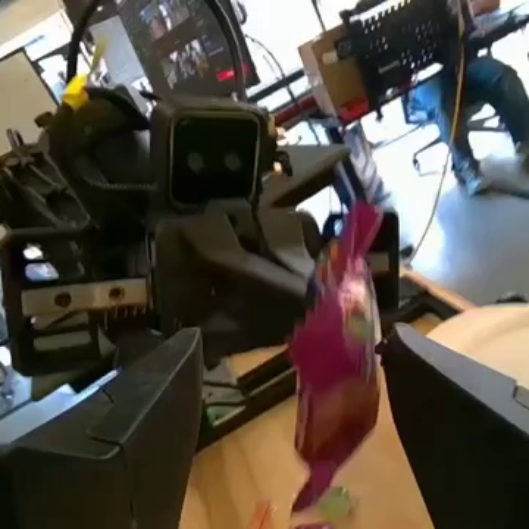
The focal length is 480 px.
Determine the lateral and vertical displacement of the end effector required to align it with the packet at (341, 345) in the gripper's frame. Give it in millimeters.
9 mm right and 4 mm up

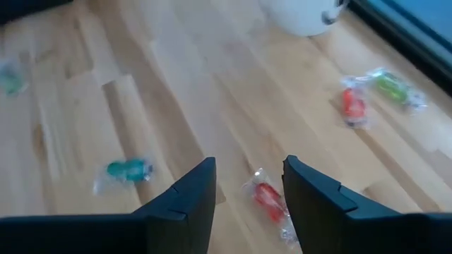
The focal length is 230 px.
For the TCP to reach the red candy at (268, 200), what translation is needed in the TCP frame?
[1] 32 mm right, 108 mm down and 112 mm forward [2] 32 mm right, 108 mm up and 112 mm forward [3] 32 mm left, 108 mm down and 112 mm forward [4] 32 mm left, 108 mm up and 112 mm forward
1

